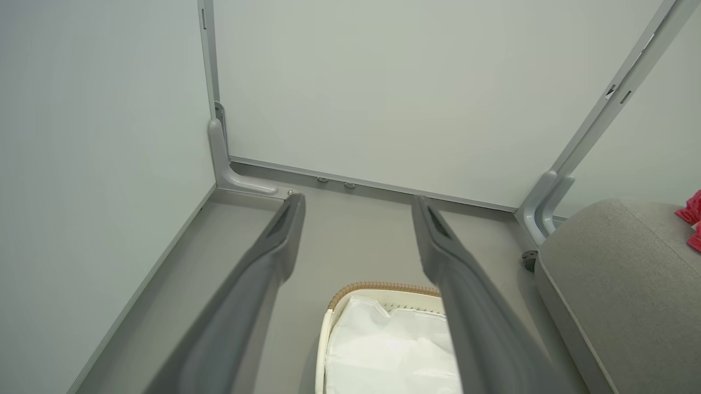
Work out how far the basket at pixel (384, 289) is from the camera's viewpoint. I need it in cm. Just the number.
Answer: 46.9
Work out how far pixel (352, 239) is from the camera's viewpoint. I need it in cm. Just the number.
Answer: 73.4
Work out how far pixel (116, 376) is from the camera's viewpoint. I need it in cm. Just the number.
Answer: 40.9
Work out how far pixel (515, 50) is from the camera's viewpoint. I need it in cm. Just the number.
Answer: 60.2
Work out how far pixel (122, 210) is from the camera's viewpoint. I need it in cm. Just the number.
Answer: 37.4
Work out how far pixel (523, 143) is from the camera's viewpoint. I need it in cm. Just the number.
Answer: 73.9
